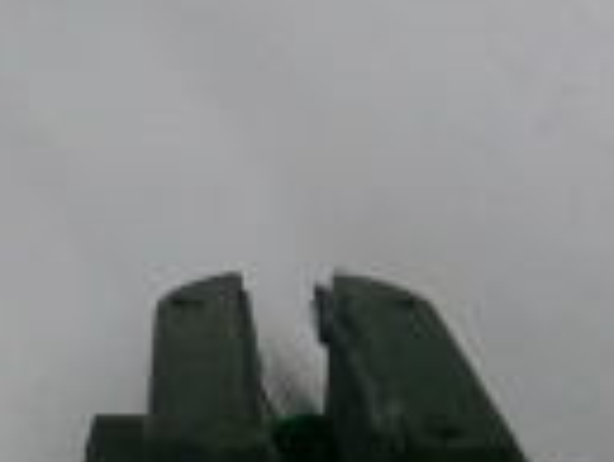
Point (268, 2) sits 14.6 cm from the camera.
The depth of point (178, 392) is 7.8 cm.
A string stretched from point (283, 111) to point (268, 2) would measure 1.9 cm.
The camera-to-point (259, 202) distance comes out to 13.0 cm.
